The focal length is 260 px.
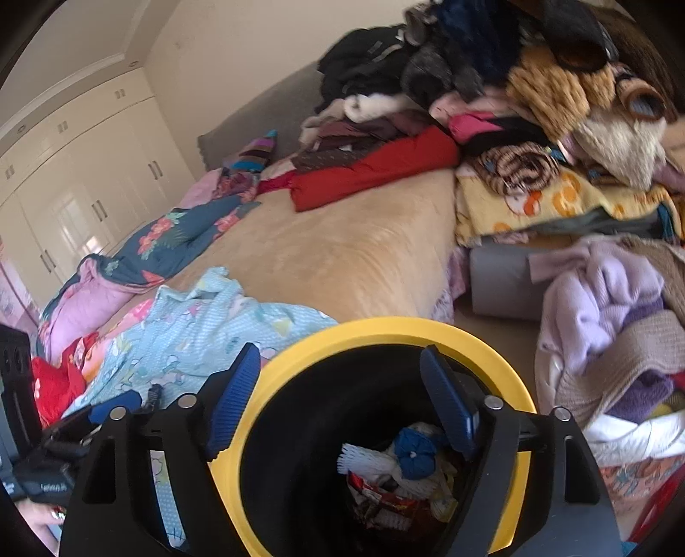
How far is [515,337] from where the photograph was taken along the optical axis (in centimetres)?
59.1

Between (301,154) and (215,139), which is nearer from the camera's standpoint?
(301,154)

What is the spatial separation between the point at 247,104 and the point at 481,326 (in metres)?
1.945

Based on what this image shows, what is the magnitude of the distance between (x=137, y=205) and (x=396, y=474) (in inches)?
123.18

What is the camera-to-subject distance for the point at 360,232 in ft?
1.634

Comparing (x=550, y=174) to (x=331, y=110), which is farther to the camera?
(x=331, y=110)

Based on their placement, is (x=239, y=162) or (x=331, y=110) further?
(x=239, y=162)

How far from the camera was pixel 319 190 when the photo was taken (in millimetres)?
712

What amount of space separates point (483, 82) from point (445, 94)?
14.3cm

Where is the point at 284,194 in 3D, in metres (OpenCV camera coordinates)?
(-0.245, -0.383, 1.095)

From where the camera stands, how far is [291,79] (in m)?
1.231

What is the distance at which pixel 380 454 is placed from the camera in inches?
11.65

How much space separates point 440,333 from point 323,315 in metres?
0.186

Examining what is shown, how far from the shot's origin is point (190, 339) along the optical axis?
16.33 inches

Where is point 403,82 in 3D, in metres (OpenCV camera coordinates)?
(0.169, -0.532, 0.538)

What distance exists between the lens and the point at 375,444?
1.066 feet

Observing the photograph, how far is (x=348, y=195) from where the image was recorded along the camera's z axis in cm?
69.6
